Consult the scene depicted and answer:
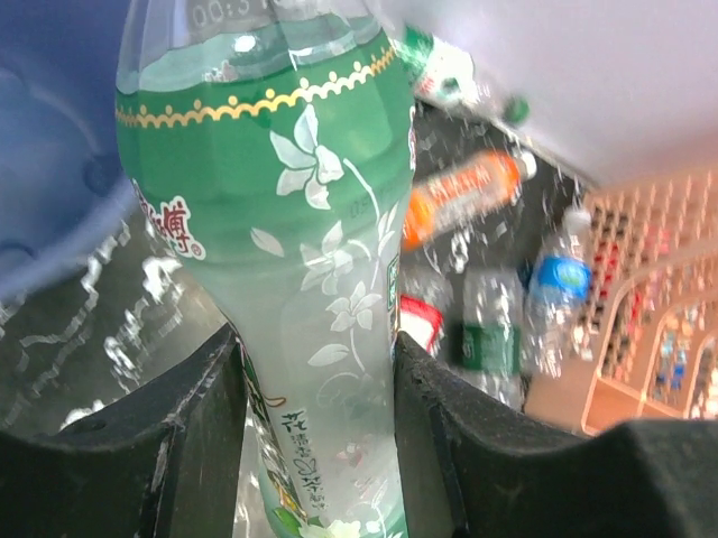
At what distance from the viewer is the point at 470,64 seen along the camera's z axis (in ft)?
1.790

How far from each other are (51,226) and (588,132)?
24.32 inches

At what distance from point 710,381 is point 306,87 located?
79.3 cm

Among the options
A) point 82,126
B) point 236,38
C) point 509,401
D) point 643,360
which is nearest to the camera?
point 236,38

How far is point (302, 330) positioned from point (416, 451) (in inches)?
1.32

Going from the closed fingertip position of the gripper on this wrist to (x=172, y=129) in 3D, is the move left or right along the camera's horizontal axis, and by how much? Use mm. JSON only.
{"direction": "left", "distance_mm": 20}

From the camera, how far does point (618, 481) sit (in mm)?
34

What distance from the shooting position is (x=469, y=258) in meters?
0.604

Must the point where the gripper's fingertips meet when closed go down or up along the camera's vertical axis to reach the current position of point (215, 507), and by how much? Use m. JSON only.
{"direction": "down", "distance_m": 0.026}

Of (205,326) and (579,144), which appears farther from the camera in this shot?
(579,144)

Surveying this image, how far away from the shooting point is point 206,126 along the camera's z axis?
0.258 ft

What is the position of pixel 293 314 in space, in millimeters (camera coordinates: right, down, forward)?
(-14, 9, 100)

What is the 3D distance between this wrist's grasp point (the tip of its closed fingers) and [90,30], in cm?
35.2

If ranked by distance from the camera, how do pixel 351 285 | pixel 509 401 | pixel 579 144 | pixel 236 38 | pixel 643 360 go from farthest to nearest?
pixel 579 144 > pixel 643 360 > pixel 509 401 > pixel 351 285 > pixel 236 38

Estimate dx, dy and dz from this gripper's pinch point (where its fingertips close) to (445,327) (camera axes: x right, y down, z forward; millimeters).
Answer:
(114, 50, 435)

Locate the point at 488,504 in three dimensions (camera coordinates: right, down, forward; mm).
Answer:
(15, 27, 56)

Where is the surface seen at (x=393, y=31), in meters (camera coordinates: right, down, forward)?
(0.036, -0.252, 0.519)

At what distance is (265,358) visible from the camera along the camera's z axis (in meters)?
0.107

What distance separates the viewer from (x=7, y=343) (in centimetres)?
39.2

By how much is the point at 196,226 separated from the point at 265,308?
0.022 meters

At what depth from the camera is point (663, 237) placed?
0.574 m

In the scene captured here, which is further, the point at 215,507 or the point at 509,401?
the point at 509,401

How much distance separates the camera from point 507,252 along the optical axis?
63.0 cm

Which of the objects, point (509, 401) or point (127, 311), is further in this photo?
point (509, 401)

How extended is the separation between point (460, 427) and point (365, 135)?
52 mm

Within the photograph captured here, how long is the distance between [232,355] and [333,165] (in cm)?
5.5

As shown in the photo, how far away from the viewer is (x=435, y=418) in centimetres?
8.0
